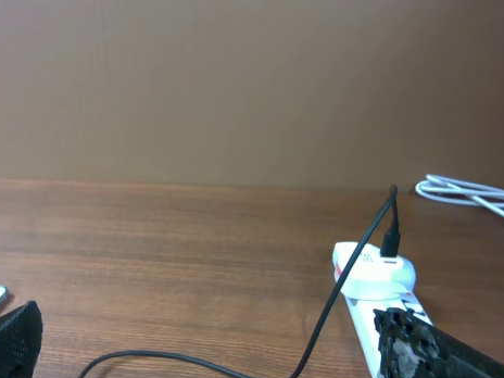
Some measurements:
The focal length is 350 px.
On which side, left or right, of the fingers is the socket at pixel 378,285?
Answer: Right.
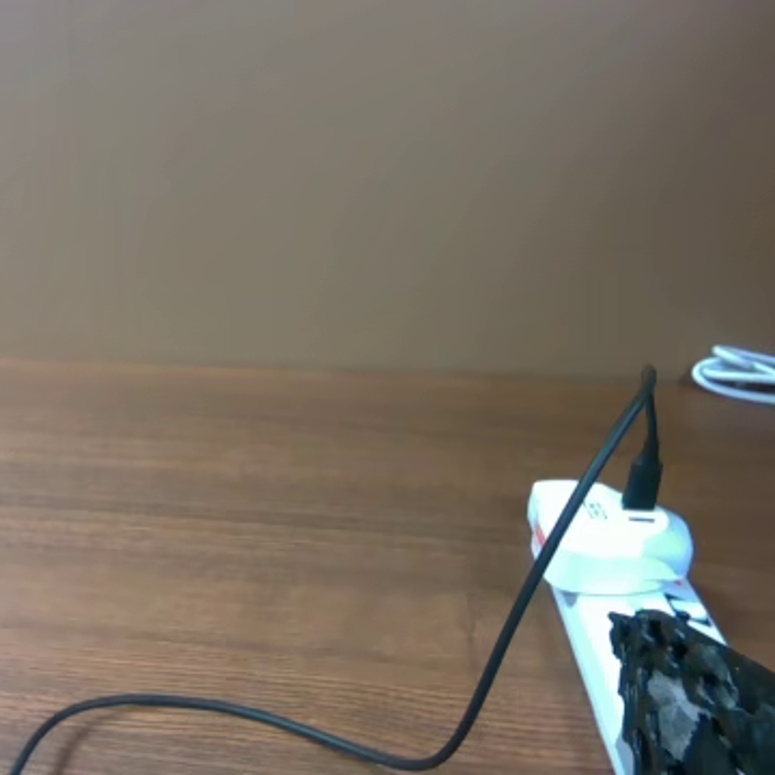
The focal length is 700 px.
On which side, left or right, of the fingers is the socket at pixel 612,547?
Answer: Right.
